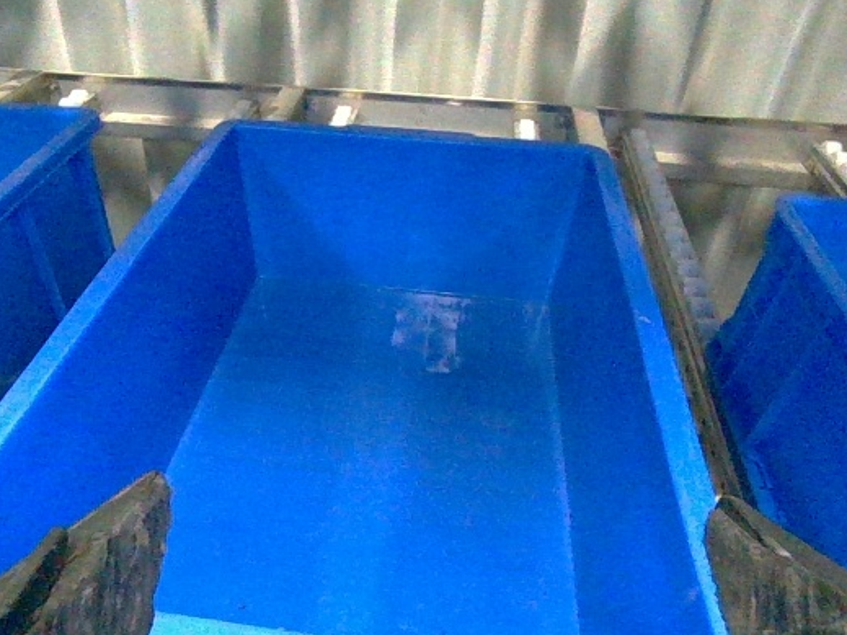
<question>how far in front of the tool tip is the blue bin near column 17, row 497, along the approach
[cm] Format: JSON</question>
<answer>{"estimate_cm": 16.5}</answer>
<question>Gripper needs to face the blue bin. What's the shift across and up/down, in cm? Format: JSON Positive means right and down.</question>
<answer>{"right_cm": -18.5, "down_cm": 15.0}</answer>
